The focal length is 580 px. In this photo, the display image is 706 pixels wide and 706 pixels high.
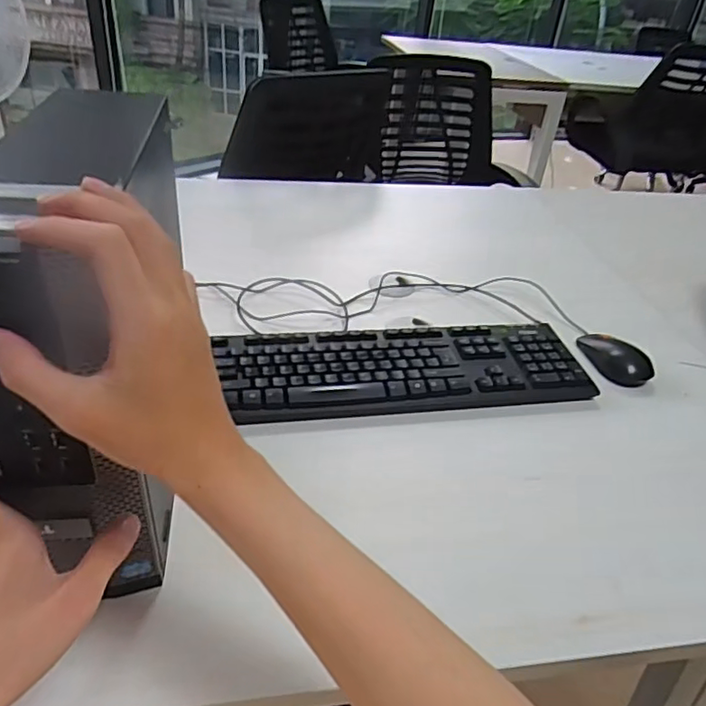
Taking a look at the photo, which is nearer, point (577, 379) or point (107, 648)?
point (107, 648)

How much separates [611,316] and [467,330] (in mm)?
301

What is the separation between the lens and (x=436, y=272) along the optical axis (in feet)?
3.321

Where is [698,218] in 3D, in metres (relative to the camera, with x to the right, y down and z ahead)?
(0.775, -0.301, 1.296)

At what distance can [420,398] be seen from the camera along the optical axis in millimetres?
638

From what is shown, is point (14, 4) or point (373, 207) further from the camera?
point (14, 4)

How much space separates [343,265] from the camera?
994 millimetres

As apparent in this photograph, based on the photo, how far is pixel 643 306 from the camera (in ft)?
2.961

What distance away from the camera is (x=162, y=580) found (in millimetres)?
449

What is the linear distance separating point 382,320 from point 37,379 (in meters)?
0.553

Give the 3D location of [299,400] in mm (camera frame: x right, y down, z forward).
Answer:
(-57, 50, 609)

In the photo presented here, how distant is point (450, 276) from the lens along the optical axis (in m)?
1.008

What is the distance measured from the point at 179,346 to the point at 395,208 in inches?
40.34

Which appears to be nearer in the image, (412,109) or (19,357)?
(19,357)

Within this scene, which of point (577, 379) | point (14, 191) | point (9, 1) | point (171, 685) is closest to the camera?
point (14, 191)

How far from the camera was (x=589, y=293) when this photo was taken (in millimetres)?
957

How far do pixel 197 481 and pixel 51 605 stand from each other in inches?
4.14

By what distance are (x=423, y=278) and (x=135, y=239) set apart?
0.658 m

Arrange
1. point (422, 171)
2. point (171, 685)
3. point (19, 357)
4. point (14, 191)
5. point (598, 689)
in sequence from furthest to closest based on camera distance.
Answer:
point (422, 171) → point (598, 689) → point (171, 685) → point (14, 191) → point (19, 357)

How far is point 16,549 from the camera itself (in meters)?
0.321

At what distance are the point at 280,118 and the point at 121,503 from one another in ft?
3.401

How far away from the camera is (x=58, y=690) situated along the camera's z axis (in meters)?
0.364

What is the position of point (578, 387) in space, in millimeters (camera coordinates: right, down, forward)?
(265, 41, 681)
